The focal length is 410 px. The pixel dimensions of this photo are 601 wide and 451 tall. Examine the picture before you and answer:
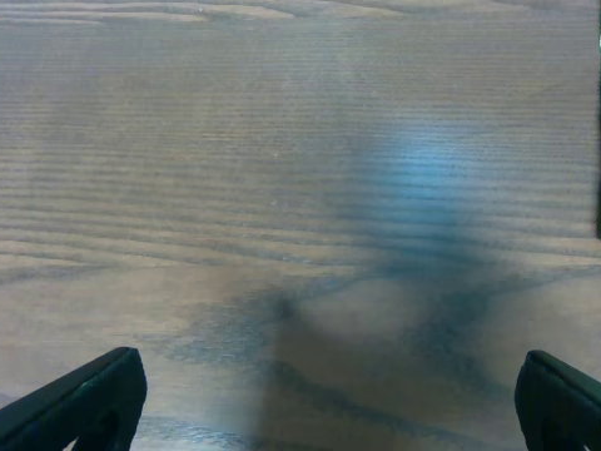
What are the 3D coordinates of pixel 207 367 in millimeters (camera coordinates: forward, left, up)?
(184, 41, -63)

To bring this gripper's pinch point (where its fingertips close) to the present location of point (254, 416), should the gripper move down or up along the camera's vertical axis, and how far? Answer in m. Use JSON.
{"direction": "down", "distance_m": 0.047}

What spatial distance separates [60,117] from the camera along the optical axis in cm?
25.9

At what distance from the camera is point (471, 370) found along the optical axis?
170 mm

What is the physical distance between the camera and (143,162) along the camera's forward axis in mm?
237

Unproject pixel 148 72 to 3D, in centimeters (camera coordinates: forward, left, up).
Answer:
(26.8, 9.8, 9.9)

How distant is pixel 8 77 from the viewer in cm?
28.0

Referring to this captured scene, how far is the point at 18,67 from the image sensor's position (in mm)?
283

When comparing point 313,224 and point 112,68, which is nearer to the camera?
point 313,224

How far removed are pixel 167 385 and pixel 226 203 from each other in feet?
0.302

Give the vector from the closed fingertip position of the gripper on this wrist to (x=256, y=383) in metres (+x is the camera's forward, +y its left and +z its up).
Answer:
(0.084, 0.024, -0.035)

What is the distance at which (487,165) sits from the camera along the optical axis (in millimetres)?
212

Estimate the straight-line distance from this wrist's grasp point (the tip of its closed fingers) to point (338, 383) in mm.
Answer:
87

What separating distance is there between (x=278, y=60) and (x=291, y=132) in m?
0.058

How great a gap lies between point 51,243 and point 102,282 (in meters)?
0.039

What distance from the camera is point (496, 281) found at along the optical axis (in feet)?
0.608

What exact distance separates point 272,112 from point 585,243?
0.594 ft

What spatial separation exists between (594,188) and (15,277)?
0.985ft

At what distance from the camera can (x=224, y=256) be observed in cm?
20.6

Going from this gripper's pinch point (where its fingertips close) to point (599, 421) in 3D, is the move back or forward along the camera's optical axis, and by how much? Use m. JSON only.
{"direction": "back", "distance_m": 0.033}

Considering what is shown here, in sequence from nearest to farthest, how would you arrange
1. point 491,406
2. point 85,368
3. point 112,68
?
point 85,368
point 491,406
point 112,68

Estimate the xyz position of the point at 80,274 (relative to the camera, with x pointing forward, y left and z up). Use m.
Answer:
(0.211, 0.110, -0.025)

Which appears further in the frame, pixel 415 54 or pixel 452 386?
pixel 415 54

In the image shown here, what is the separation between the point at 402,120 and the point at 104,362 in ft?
0.643

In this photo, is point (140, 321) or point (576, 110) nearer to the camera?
point (140, 321)

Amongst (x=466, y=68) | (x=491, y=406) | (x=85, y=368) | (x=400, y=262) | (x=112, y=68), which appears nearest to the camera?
(x=85, y=368)

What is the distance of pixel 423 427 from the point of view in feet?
0.536
